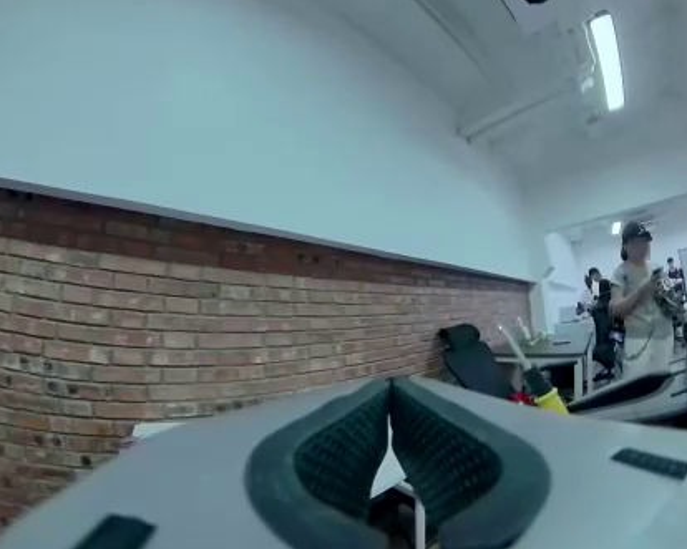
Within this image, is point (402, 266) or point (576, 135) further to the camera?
point (576, 135)

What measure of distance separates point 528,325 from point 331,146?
307.1 centimetres

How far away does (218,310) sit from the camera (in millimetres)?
872

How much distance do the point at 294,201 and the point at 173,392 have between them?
0.800 metres

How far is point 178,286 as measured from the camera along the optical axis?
809 mm

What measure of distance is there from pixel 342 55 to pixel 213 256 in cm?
138.0

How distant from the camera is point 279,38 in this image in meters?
0.980

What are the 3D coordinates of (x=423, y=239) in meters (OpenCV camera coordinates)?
(0.463, -0.202, 1.384)

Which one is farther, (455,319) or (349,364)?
(455,319)

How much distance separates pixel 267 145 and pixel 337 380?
40.41 inches

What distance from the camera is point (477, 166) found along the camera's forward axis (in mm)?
2050

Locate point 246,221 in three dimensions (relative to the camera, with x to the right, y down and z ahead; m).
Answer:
(-0.335, -0.178, 0.838)

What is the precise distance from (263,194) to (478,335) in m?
1.541

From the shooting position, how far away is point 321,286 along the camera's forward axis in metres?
1.118

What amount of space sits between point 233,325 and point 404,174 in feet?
3.861

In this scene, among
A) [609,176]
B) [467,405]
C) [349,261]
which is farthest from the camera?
[609,176]

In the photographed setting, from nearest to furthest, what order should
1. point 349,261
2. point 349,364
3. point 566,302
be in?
point 349,364, point 349,261, point 566,302

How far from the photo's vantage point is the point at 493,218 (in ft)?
6.775

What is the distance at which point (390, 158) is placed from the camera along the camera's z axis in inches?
51.95

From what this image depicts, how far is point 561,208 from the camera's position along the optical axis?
2.458m

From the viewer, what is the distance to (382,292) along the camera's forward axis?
1.311m

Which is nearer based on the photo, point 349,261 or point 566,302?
point 349,261

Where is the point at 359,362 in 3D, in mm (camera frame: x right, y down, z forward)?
(68, 418, 1160)
